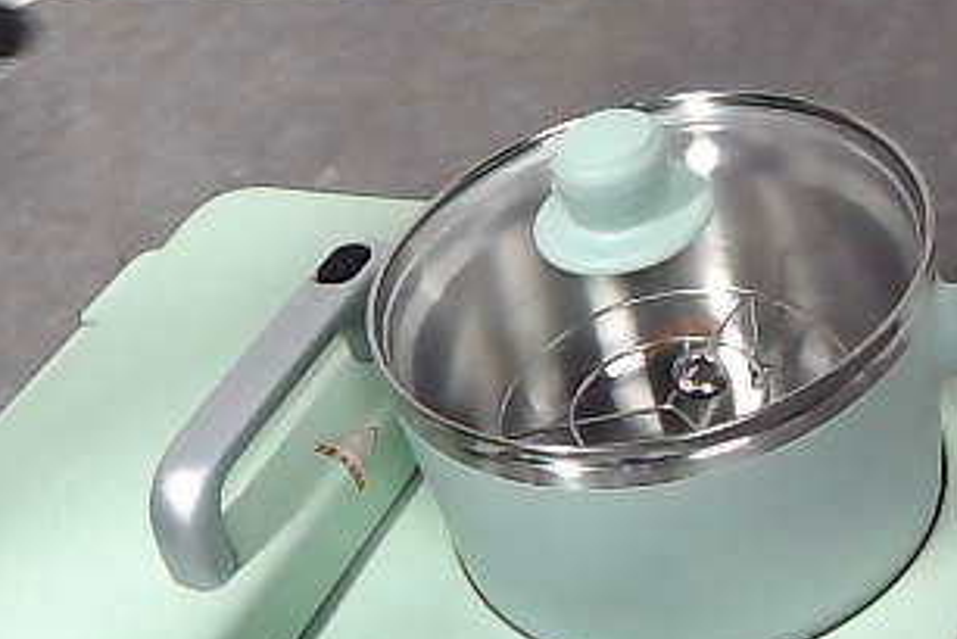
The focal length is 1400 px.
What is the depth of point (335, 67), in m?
0.86
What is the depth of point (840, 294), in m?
0.37
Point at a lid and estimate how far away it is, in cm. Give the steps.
Position in the image: (653, 291)
Edges: (388, 372), (927, 204)
Size in pixels = √((927 - 388)² + (372 - 204)²) = 565 px
Actual size ≈ 15.0 cm
Distance = focal length · actual size / size in pixels = 1400 · 15.0 / 565 = 37.2 cm
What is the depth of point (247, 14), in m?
0.96
